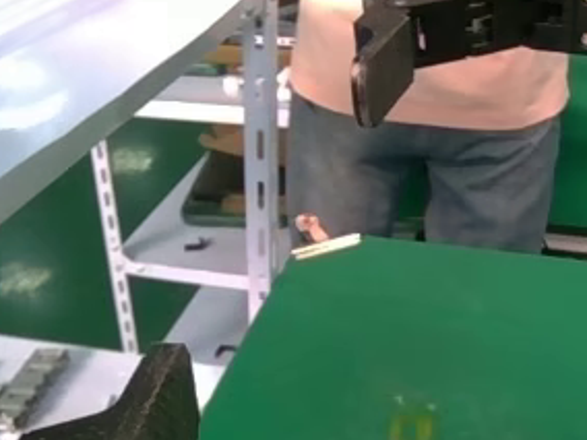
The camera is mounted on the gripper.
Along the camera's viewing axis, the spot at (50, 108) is 19.6 inches out.
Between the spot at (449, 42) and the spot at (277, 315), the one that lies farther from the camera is the spot at (277, 315).
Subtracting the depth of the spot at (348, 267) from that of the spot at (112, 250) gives 39.4 inches.
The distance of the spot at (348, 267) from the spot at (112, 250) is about 42.6 inches.
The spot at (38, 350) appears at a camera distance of 38.6 inches.
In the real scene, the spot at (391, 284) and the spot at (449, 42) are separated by 22.2 inches, point to point.
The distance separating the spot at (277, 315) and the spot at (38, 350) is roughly 12.1 inches.
